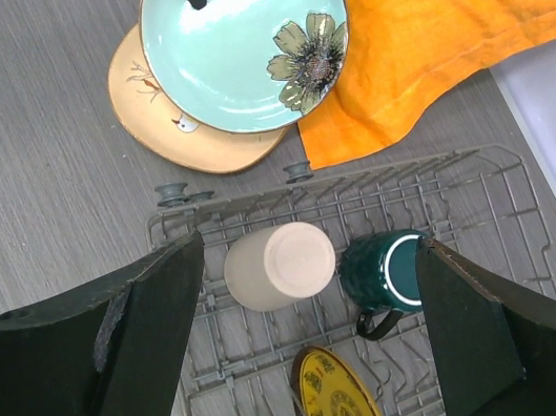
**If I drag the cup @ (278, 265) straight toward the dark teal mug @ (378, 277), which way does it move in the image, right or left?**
right

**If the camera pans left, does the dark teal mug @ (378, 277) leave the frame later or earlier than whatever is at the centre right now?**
earlier

